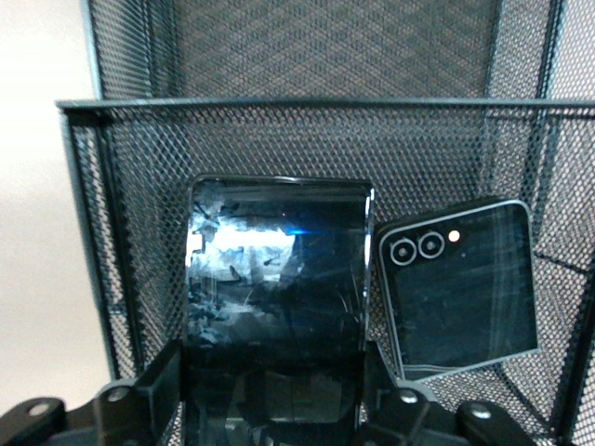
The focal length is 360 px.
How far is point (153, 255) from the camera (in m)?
0.198
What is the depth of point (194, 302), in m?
0.139
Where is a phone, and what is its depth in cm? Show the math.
Pixel: (456, 265)
Edges: (385, 301), (532, 275)
Size in pixels = √((532 - 385)² + (301 - 275)²) = 149 px
Actual size ≈ 7.1 cm
Distance = focal length × actual size / size in pixels = 360 × 7.1 / 149 = 17.2 cm
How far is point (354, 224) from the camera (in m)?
0.137
